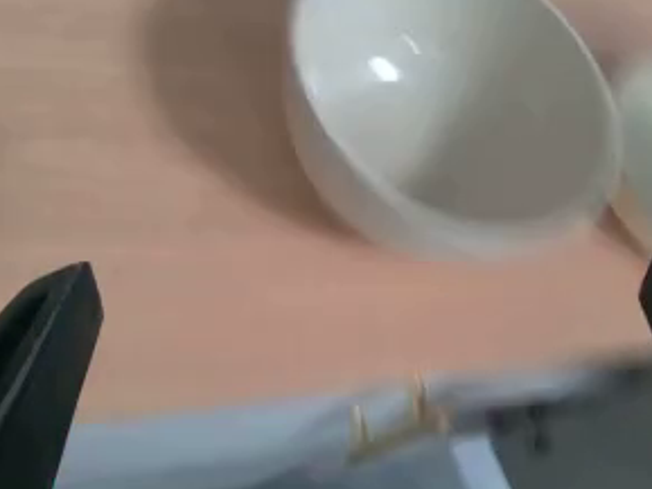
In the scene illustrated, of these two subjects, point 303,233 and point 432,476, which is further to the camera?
point 432,476

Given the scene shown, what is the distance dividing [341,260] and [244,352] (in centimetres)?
5.7

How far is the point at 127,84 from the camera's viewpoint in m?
0.290

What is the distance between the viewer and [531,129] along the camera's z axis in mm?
303

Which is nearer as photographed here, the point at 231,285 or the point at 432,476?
the point at 231,285

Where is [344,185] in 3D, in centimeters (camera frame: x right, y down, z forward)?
(0.6, -2.0, 25.6)

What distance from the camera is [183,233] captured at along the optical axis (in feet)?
0.891

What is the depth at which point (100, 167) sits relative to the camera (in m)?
0.271

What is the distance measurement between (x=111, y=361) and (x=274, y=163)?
104 millimetres

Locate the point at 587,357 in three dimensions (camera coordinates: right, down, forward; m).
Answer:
(0.113, 0.049, 0.316)

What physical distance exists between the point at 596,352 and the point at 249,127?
17.6 cm

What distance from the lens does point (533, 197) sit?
0.285 meters

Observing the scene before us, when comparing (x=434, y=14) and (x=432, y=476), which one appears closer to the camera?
(x=434, y=14)

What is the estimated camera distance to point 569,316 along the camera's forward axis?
321 mm

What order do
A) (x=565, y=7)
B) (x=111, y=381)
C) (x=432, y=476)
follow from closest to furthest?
1. (x=111, y=381)
2. (x=565, y=7)
3. (x=432, y=476)

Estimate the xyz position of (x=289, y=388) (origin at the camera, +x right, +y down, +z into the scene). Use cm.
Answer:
(-1.3, 5.2, 26.1)

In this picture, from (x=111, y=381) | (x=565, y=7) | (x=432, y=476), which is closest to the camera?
(x=111, y=381)

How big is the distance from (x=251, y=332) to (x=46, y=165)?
0.094m

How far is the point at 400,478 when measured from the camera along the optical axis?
1.032 metres

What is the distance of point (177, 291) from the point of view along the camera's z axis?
0.261m

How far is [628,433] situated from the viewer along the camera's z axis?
0.750 m

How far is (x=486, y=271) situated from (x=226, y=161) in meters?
0.118
